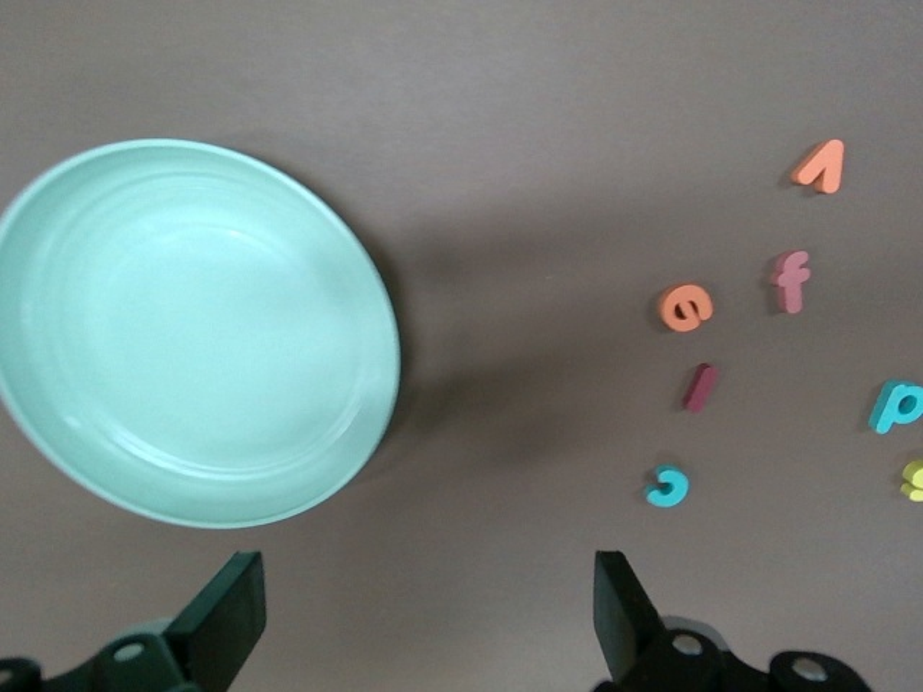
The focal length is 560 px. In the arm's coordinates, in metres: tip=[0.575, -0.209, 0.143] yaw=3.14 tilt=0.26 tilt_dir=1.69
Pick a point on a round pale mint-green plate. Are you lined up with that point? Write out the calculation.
Round pale mint-green plate: at (87, 433)
Spot straight below the gripper: (437, 374)
Offset right in the image ≈ -0.185 m
Offset up in the image ≈ -0.020 m
Image right, in the arm's axes = (cos(yaw), sin(yaw)) = (cos(3.14), sin(3.14)) = (-1.000, 0.002)
Image up, in the arm's axes = (-sin(yaw), cos(yaw)) = (-0.002, -1.000)
Move = offset right × image right + offset up × image up = -0.185 × (-1.000, 0.002) + (-0.020) × (-0.002, -1.000) = (0.185, 0.020) m
Target = tip + move = (0.575, -0.209) + (0.185, 0.020) = (0.760, -0.189) m
Length of the move = √(0.185² + 0.020²) = 0.186 m
Lined up (within 0.02 m)? 0.186 ≥ 0.02, so no
